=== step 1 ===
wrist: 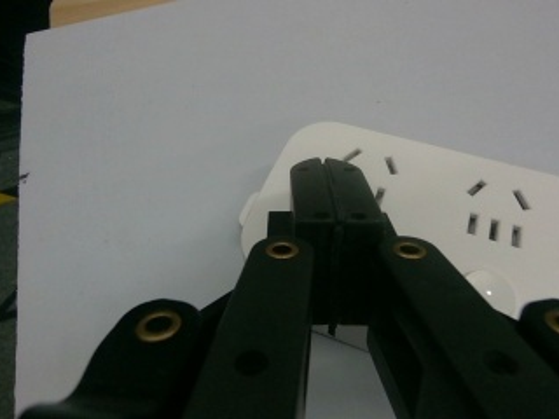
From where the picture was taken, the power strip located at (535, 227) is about 0.111 metres away.
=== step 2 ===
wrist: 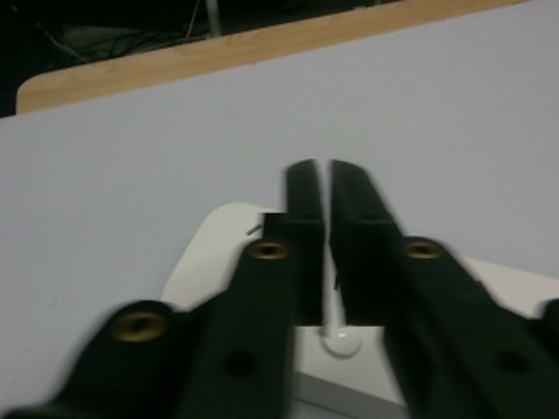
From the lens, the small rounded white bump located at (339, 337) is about 0.136 metres away.
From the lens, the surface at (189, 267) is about 0.159 metres away.
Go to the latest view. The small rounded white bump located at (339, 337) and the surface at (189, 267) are 0.067 metres apart.
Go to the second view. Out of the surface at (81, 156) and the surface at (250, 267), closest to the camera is the surface at (250, 267).
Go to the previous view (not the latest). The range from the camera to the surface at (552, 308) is 0.062 metres.
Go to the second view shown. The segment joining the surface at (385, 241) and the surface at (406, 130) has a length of 0.210 metres.
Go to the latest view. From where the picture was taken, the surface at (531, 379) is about 0.047 metres away.
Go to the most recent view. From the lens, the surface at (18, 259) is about 0.204 metres away.
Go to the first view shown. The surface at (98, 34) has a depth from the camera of 0.244 metres.
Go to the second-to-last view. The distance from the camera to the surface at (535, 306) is 0.062 metres.
